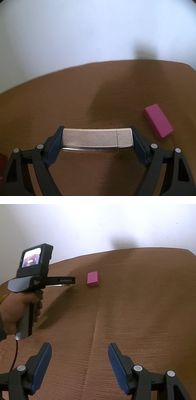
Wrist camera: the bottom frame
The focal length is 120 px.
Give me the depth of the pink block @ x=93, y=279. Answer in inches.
The camera is 13.3 inches from the pink block @ x=93, y=279.

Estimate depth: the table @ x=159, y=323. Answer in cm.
That's 20.6 centimetres.

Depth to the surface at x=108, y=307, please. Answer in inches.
The camera is 10.4 inches from the surface at x=108, y=307.

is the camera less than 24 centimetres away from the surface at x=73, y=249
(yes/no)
no

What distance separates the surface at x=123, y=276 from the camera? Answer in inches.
The depth is 13.3 inches.

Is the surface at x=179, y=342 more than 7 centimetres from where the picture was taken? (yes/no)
yes

